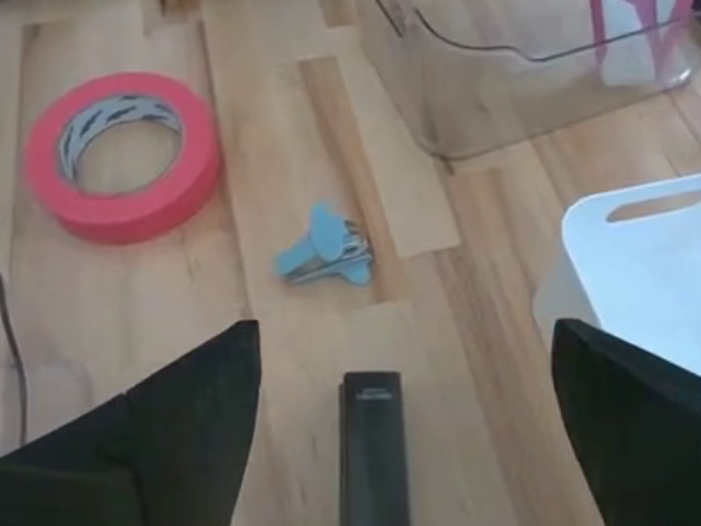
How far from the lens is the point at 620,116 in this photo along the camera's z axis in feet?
1.33

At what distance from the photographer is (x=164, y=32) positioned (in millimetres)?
441

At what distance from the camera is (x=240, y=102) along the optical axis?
409 mm

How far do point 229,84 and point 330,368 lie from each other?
22.4 centimetres

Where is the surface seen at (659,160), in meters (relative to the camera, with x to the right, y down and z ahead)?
(0.211, -0.070, 0.387)

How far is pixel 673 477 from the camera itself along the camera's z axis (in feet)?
0.24

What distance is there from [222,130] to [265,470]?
225 mm

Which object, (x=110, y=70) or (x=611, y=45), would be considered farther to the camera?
(x=110, y=70)

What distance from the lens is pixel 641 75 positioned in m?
0.38

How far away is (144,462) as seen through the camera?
6.1 centimetres

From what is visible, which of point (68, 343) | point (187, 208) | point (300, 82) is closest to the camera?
point (68, 343)

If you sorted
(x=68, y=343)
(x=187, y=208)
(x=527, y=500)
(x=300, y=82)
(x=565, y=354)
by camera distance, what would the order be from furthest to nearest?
(x=300, y=82)
(x=187, y=208)
(x=68, y=343)
(x=527, y=500)
(x=565, y=354)

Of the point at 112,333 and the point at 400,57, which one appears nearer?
the point at 112,333

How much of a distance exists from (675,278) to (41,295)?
0.38 metres

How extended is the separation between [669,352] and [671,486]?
0.943 ft

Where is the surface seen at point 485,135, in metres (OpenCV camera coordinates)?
(0.089, -0.084, 0.377)

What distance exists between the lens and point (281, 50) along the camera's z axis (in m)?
0.43

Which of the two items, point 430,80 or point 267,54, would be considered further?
point 267,54

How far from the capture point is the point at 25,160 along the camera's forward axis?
35.7 cm

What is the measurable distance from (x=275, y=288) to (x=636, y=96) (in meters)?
0.29

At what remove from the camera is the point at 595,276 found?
33.8cm

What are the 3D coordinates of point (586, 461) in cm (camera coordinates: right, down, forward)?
(3.9, 3.2, 9.4)

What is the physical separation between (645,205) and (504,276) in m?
0.10
